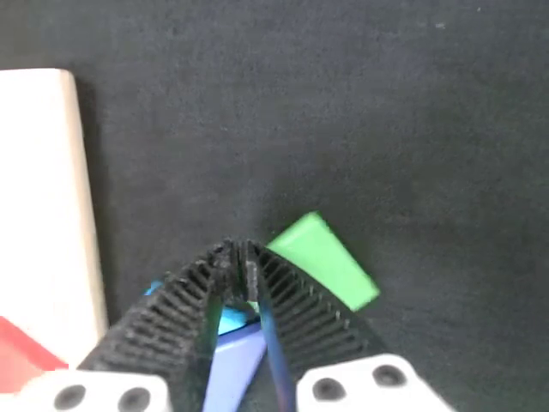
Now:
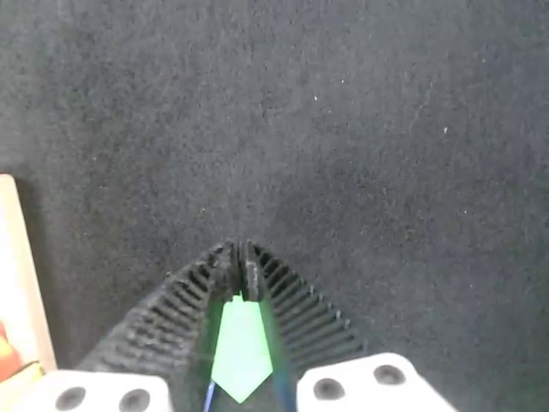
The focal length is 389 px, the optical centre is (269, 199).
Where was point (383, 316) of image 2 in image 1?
[466, 280]
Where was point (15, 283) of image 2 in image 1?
[71, 200]
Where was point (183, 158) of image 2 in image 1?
[275, 79]
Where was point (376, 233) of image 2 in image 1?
[478, 192]
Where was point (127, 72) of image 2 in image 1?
out of view
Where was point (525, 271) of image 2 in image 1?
out of view
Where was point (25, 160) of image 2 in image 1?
[91, 59]
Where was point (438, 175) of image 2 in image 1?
out of view
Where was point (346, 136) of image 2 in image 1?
[468, 76]
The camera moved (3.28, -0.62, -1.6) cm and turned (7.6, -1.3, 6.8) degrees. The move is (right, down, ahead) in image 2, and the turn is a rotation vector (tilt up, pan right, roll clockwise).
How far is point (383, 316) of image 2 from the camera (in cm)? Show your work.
Same point in image 1: (466, 280)
Lens distortion: small
Corrected for the turn = (466, 280) rotated by (-7.6, 1.3, -6.8) degrees = (496, 311)
Disparity in x = 496 - 383 = 113 px
Pixels from centre = 496 - 269 = 227 px
Depth = (focal length * move right - pixels from centre * move ahead) / disparity = (389 * 3.28 - 227 * (-1.6)) / 113 = (1275.92 - (-363.2)) / 113 = 1639.12 / 113 = 14.5 cm
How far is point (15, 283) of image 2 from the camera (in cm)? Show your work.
Same point in image 1: (71, 200)
Lens distortion: small
Corrected for the turn = (71, 200) rotated by (-7.6, 1.3, -6.8) degrees = (84, 275)
Disparity in x = 84 - 15 = 69 px
Pixels from centre = 84 - 269 = -185 px
Depth = (focal length * move right - pixels from centre * move ahead) / disparity = (389 * 3.28 - (-185) * (-1.6)) / 69 = (1275.92 - 296) / 69 = 979.92 / 69 = 14.2 cm
